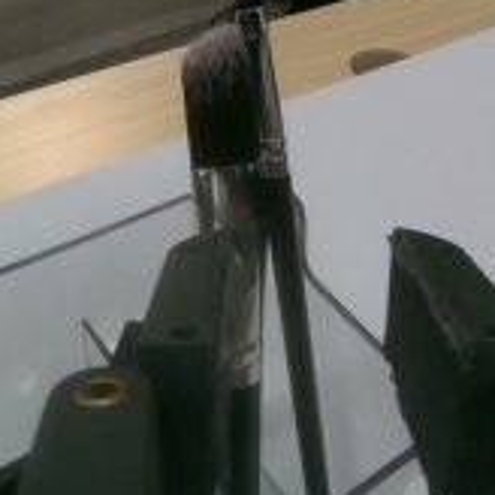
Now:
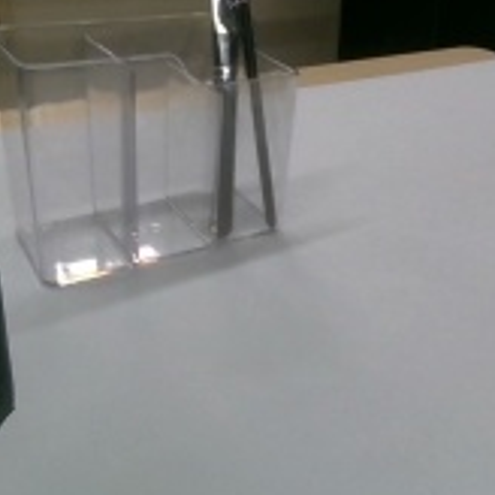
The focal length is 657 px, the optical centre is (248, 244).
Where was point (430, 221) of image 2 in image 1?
out of view
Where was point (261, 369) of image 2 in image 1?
out of view
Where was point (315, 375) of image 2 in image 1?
out of view
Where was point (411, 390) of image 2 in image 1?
out of view
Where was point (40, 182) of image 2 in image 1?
out of view
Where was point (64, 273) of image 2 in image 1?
out of view
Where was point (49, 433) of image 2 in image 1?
out of view
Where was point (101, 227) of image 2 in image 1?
out of view
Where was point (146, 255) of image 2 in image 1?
out of view
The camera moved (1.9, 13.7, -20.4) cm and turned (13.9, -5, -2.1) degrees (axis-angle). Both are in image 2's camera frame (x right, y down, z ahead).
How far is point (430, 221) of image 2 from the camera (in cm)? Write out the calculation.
Same point in image 1: out of view, so can't triangulate
Depth by eye: about 36.8 cm
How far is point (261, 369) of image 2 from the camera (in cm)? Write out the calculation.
Same point in image 1: out of view, so can't triangulate
Depth by eye: about 25.7 cm
